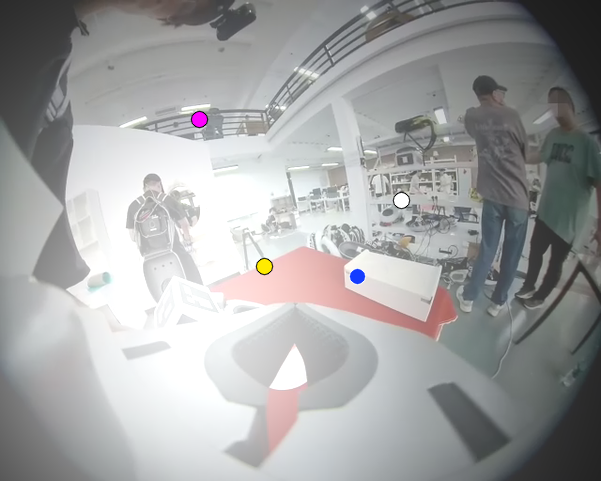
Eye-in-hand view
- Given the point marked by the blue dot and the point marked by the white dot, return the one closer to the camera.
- The point marked by the blue dot.
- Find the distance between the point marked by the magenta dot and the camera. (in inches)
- 104.2 inches.
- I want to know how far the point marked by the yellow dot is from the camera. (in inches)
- 27.4 inches.
